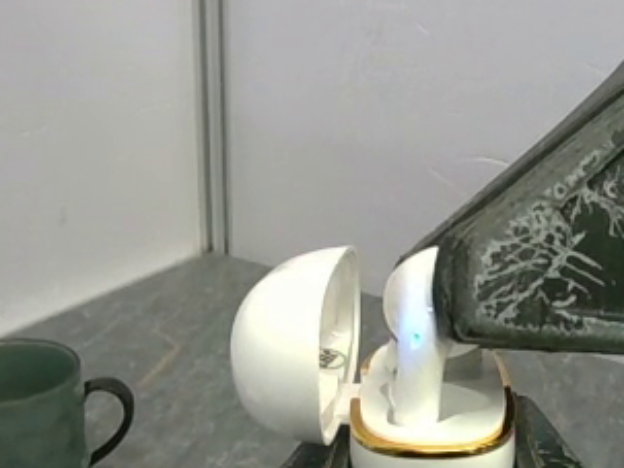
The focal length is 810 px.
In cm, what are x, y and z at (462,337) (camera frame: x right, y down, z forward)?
(1.9, 1.3, 9.8)

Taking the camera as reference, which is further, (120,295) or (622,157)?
(120,295)

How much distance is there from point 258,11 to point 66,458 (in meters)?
0.570

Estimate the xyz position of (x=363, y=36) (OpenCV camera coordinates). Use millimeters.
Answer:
(58, -210, 889)

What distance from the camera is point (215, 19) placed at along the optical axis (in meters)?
0.979

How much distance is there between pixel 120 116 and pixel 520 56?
427mm

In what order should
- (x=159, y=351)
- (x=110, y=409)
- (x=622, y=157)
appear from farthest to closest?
(x=159, y=351) > (x=110, y=409) > (x=622, y=157)

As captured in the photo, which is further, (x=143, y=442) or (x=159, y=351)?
(x=159, y=351)

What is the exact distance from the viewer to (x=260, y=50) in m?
0.968

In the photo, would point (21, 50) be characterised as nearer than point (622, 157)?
No

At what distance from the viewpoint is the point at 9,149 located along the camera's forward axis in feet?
2.689

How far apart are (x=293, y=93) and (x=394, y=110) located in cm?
13.1

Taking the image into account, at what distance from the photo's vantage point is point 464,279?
97 millimetres

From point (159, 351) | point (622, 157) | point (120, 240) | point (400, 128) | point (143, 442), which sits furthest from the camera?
point (120, 240)

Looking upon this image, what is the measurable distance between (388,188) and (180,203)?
0.264 meters

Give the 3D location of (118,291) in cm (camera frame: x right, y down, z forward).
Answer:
(-20.5, 6.4, 91.3)

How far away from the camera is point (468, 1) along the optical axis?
81.2cm

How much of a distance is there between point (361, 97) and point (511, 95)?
17.6 cm

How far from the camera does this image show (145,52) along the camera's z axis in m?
0.931

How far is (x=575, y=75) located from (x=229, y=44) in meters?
0.416

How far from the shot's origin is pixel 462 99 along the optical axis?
0.840 m

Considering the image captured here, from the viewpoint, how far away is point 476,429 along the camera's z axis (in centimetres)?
10.2

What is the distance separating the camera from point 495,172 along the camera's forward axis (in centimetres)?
83.7
